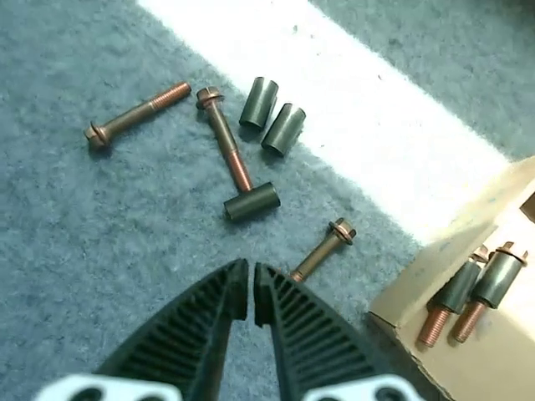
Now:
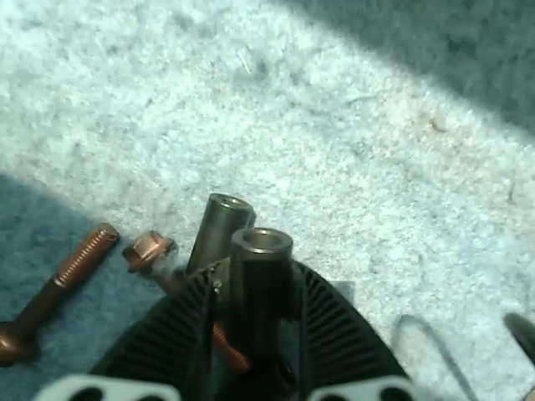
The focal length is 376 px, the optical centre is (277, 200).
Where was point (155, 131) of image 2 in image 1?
[231, 43]
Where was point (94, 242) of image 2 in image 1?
[179, 88]
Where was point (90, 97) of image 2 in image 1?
[201, 17]
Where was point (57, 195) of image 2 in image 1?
[163, 61]
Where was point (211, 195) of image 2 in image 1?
[253, 80]
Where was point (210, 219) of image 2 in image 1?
[253, 85]
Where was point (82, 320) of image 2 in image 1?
[149, 138]
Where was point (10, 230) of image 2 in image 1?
[125, 73]
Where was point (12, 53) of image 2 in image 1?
out of view
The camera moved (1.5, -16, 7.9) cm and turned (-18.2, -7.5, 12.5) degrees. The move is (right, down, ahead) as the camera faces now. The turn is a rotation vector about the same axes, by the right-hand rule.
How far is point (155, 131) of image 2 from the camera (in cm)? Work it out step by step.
Same point in image 1: (231, 43)
Lens distortion: small
Corrected for the turn = (231, 43) rotated by (18.2, 7.5, -12.5) degrees = (222, -108)
Disparity in y = -108 − 131 = -239 px
Pixels from centre = -108 − 200 = -308 px
Depth = (focal length × move down − pixels from centre × move ahead) / disparity = (376 × (-16) − (-308) × 7.9) / (-239) = (-6016 − (-2433.2)) / (-239) = -3582.8 / (-239) = 15.0 cm
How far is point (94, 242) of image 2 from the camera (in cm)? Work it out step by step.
Same point in image 1: (179, 88)
Lens distortion: small
Corrected for the turn = (179, 88) rotated by (18.2, 7.5, -12.5) degrees = (181, -30)
Disparity in y = -30 − 242 = -272 px
Pixels from centre = -30 − 200 = -230 px
Depth = (focal length × move down − pixels from centre × move ahead) / disparity = (376 × (-16) − (-230) × 7.9) / (-272) = (-6016 − (-1817)) / (-272) = -4199 / (-272) = 15.4 cm
